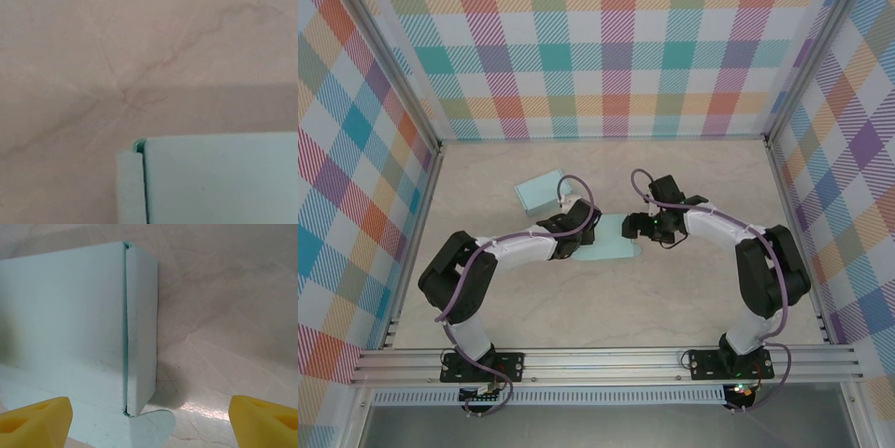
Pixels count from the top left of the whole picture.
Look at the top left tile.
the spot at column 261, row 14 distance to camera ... 7 in.
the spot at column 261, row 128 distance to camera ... 7 in.
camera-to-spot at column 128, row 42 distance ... 7 in.
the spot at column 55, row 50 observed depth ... 7 in.
